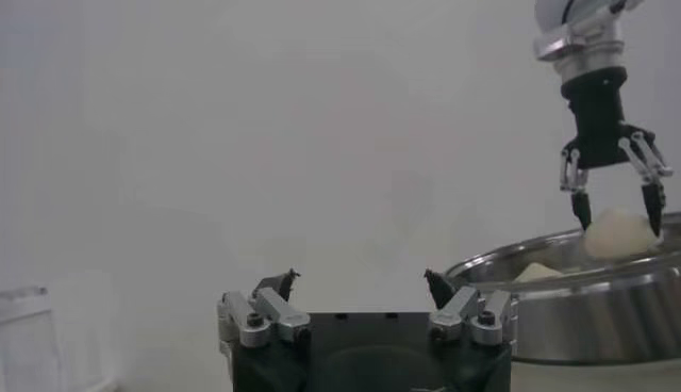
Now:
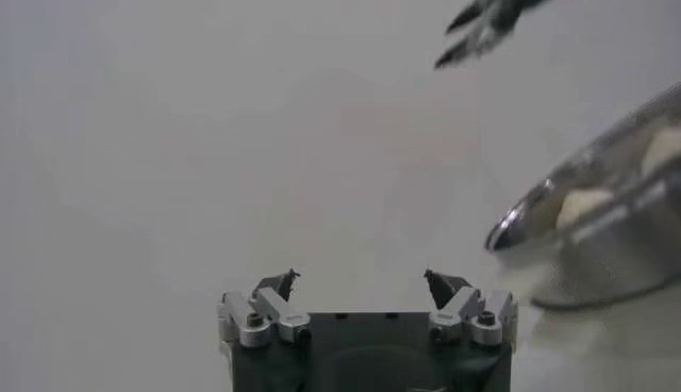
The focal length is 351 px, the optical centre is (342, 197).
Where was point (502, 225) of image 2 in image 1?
[466, 264]
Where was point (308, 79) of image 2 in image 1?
[355, 60]
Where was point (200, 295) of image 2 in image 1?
[174, 209]
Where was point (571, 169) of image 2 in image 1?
[544, 245]
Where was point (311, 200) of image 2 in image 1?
[310, 170]
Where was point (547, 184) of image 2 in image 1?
[521, 248]
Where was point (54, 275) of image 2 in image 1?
[48, 132]
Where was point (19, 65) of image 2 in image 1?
out of view
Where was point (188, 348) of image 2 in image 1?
[144, 251]
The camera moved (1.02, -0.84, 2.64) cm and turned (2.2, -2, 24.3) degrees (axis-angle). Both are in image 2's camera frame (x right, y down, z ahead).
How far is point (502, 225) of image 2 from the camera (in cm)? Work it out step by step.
Same point in image 1: (466, 264)
Lens distortion: small
With the camera's turn undone = (466, 264) rotated by (-2.2, 2, -24.3) degrees = (500, 218)
Parallax in y = 218 - 225 = -7 px, too small to triangulate
Depth ≈ 45.5 cm
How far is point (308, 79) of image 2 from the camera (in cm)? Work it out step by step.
Same point in image 1: (355, 60)
Lens distortion: small
With the camera's turn undone = (355, 60) rotated by (-2.2, 2, -24.3) degrees = (313, 79)
Parallax in x = 313 - 308 = 5 px, too small to triangulate
Depth ≈ 71.8 cm
